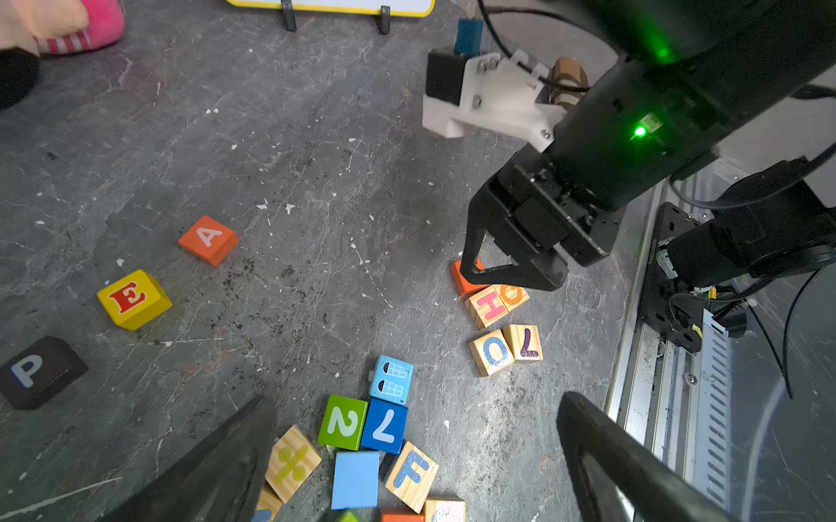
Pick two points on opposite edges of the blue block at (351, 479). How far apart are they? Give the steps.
Physical size ≈ 2.9 cm
Edge pixels: (334, 479), (377, 481)
Apparent size = √((377 − 334)² + (481 − 479)²) = 43 px
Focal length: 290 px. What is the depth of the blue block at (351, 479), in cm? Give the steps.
Distance = focal length × physical size / apparent size = 290 × 2.9 / 43 = 19.6 cm
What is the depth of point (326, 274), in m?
0.269
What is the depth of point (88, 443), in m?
0.186
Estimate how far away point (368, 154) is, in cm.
34.2
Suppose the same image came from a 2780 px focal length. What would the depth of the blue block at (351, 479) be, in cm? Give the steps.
Distance = focal length × physical size / apparent size = 2780 × 2.9 / 43 = 187.5 cm
